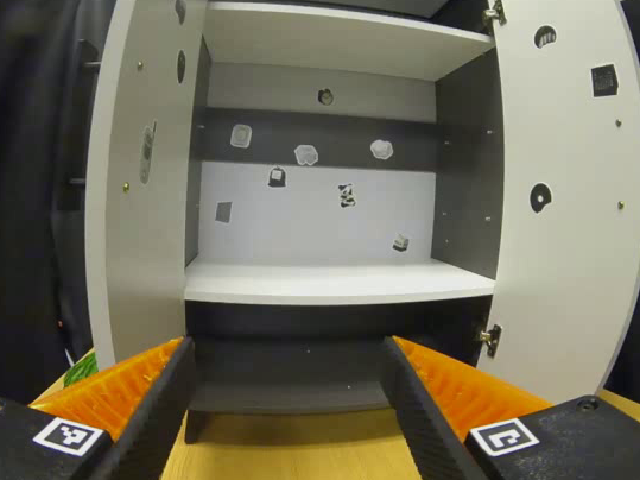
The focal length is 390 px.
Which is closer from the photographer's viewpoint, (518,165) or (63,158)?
(518,165)

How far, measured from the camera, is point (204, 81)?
0.576 m

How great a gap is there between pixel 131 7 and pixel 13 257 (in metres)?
0.728

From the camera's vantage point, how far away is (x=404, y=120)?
745mm

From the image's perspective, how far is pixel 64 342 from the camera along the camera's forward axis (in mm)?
844

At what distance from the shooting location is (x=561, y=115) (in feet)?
1.208

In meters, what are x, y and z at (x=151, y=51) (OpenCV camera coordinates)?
(-0.133, -0.164, 0.242)

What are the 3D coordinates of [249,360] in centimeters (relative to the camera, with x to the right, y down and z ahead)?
(-13.0, 27.1, 70.1)

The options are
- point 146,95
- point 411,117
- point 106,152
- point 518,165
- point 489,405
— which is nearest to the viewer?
point 489,405

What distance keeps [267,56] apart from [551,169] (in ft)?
1.713

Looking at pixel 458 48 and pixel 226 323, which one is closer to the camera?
pixel 458 48

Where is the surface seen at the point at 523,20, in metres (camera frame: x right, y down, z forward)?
(0.294, -0.324, 0.387)

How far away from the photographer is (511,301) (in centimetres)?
50.2

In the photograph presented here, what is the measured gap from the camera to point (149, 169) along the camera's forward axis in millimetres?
294

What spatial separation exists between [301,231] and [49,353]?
2.436 ft

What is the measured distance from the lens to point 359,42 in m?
0.527

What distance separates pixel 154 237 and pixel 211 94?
18.74 inches

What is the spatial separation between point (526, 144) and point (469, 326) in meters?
0.360

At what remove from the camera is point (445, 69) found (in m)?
0.644

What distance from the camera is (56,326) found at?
797 millimetres

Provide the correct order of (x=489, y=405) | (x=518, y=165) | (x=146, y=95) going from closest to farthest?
(x=489, y=405) < (x=146, y=95) < (x=518, y=165)

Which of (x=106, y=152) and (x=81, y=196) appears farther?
(x=81, y=196)

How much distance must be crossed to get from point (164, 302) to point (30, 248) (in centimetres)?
58.2
